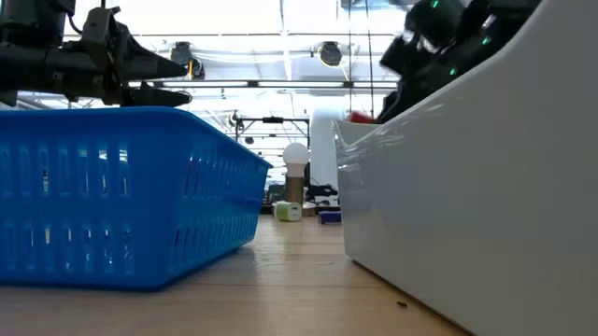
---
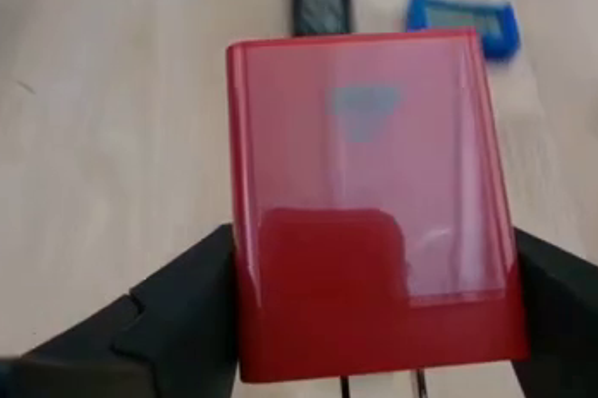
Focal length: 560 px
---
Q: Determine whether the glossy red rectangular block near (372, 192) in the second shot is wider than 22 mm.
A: yes
